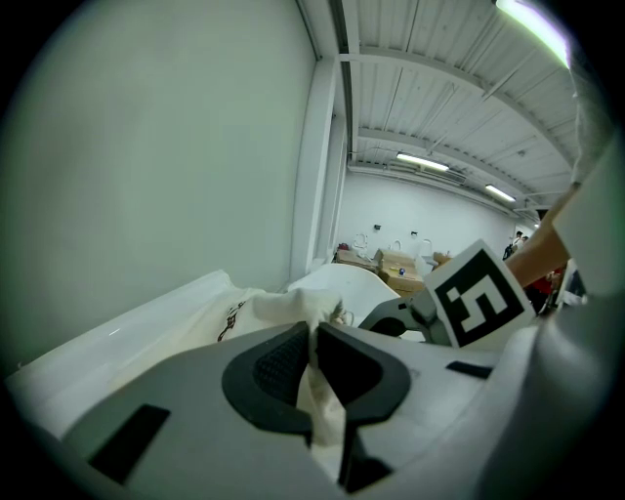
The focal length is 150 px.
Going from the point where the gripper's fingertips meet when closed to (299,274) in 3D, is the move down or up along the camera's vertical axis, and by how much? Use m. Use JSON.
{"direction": "down", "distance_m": 0.149}

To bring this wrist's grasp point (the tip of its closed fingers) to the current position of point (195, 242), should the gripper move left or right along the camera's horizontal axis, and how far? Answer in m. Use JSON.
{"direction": "left", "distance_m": 0.350}

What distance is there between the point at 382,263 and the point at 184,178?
7.348 ft

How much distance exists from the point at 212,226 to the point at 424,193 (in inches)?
203.52

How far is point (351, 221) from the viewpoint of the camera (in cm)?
430.5

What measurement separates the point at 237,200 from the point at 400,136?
336.1 cm

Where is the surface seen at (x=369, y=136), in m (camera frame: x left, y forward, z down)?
(-1.127, 2.366, -2.247)

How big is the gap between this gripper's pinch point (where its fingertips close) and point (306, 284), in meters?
0.948

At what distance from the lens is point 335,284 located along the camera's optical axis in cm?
162.6

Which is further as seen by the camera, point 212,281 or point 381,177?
point 381,177

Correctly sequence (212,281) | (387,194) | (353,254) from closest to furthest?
1. (212,281)
2. (353,254)
3. (387,194)

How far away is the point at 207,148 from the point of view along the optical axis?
0.327m

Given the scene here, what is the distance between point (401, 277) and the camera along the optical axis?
5.578 ft

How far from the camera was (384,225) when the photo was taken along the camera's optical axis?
13.481 feet

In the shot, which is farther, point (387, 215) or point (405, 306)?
point (387, 215)

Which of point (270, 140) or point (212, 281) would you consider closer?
point (212, 281)

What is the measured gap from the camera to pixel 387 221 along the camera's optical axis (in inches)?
160.26

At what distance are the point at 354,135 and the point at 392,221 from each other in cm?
264.9

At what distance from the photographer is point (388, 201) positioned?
3.971 m

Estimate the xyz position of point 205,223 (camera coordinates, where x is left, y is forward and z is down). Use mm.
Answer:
(327, 393, -84)

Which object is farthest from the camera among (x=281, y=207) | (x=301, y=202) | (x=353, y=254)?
(x=353, y=254)

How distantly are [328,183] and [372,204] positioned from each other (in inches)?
103.33

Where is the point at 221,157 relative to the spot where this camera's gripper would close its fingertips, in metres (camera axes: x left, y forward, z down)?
(0.302, 0.277, -0.354)

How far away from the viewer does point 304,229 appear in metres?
1.127

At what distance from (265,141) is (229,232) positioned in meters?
0.468

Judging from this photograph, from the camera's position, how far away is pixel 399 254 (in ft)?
7.121

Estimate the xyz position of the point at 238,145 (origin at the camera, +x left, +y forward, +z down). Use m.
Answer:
(0.269, 0.441, -0.387)
